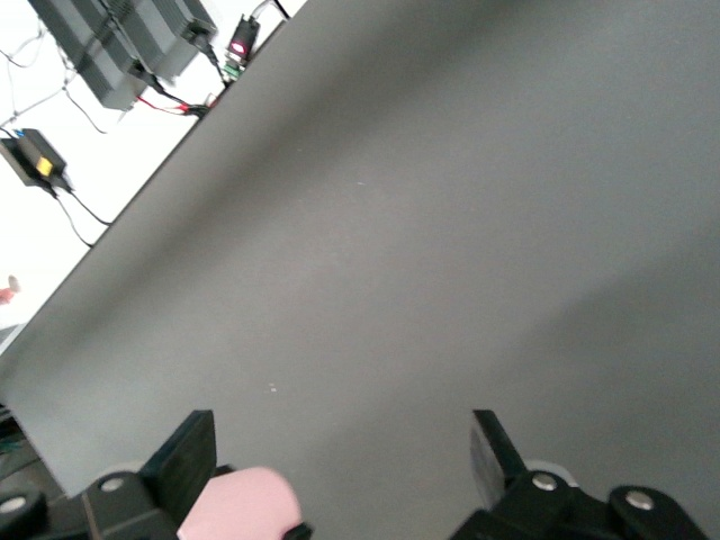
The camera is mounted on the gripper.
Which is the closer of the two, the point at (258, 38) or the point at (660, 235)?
the point at (660, 235)
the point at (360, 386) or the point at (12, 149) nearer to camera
the point at (360, 386)
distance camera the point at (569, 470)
roughly 23.5in
